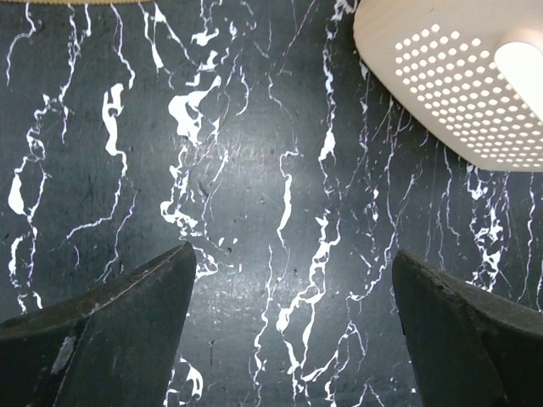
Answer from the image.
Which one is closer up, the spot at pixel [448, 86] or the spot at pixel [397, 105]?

the spot at pixel [448, 86]

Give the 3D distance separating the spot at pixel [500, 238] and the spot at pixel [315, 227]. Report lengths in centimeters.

24 centimeters

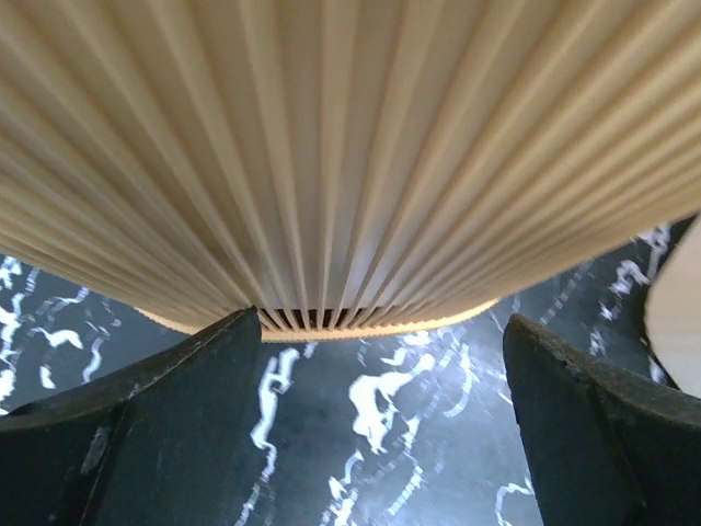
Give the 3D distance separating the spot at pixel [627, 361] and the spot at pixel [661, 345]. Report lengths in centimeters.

2 centimeters

